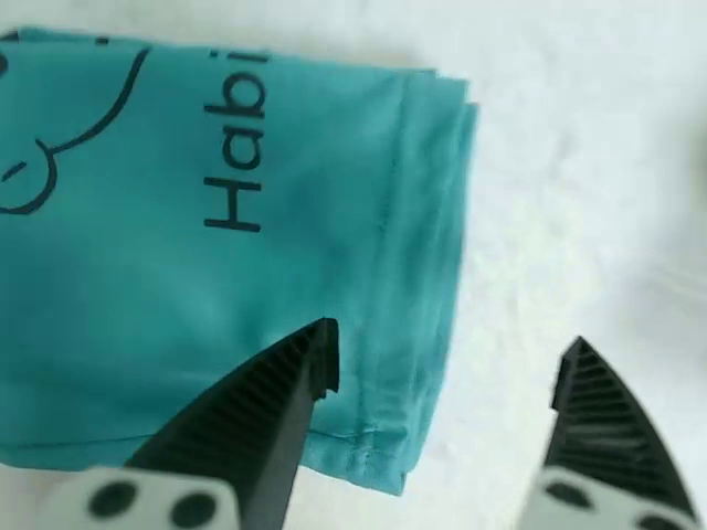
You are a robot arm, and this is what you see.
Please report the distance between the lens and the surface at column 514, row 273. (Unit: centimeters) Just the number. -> 17.7
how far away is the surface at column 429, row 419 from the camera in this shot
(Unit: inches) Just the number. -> 7.2
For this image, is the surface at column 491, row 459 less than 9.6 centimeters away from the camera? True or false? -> false
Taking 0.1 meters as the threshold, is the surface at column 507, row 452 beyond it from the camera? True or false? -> true
